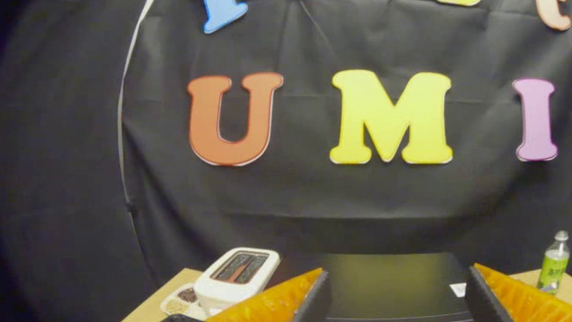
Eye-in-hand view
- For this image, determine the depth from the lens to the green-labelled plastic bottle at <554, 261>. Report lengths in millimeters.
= 349
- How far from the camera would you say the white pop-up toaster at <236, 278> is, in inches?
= 18.8
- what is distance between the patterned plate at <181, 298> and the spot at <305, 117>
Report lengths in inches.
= 25.7
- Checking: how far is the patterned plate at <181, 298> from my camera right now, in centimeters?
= 60.4
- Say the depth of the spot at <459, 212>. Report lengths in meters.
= 0.660
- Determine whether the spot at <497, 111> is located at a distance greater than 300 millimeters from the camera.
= Yep.
